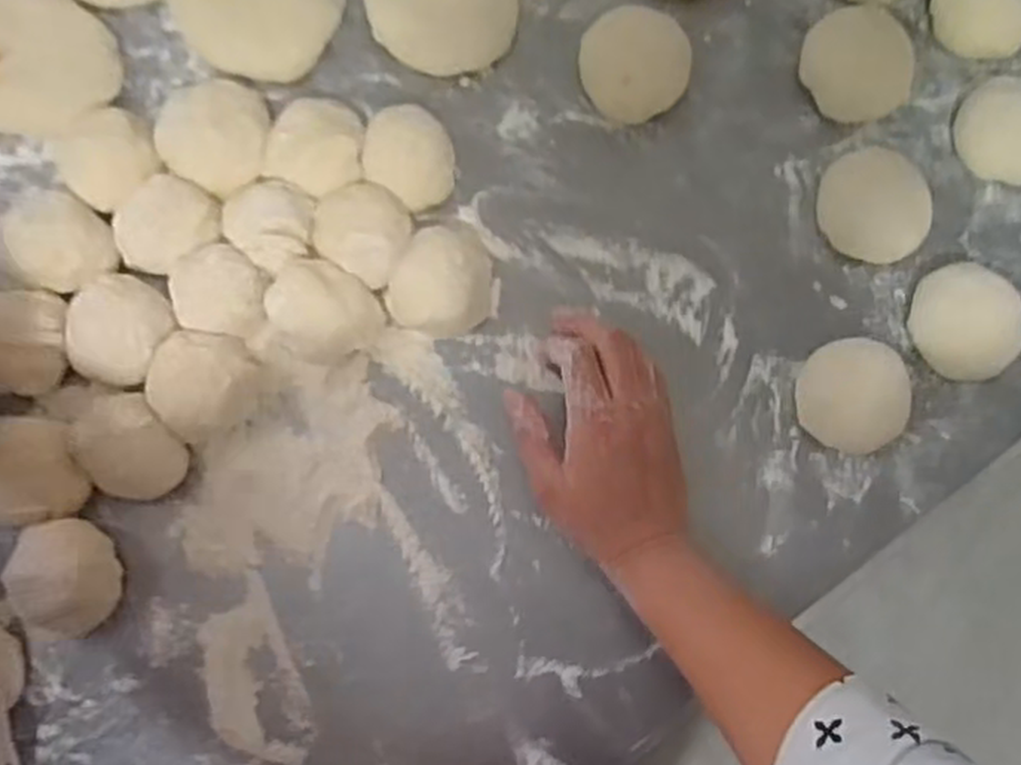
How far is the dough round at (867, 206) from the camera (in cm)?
53.7
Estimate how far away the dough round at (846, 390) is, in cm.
52.9
